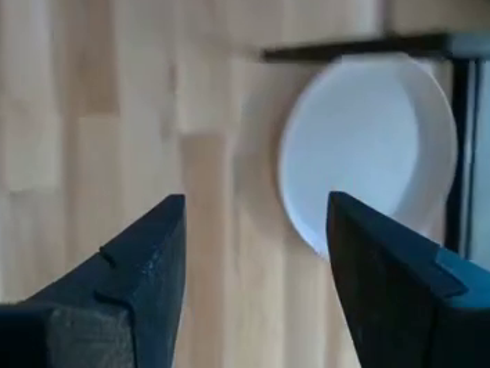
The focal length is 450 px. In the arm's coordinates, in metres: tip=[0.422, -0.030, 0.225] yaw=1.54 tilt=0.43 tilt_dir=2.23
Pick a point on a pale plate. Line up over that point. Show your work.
Pale plate: pixel (367, 152)
Going straight down, the gripper lands at: (126, 135)
Offset right in the image ~ 0.219 m
Offset up in the image ~ -0.022 m
Image right, in the arm's axes = (cos(yaw), sin(yaw)) = (cos(1.54), sin(1.54)) = (0.031, 1.000)
Image up, in the arm's axes = (-sin(yaw), cos(yaw)) = (-1.000, 0.031)
Move = offset right * image right + offset up * image up = 0.219 * (0.031, 1.000) + (-0.022) * (-1.000, 0.031) = (0.029, 0.218) m
Target = tip + move = (0.422, -0.030) + (0.029, 0.218) = (0.451, 0.188) m
Distance to move = sqrt(0.029**2 + 0.218**2) = 0.220 m
Lined up before moving (within 0.02 m)? 0.220 >= 0.02, so no
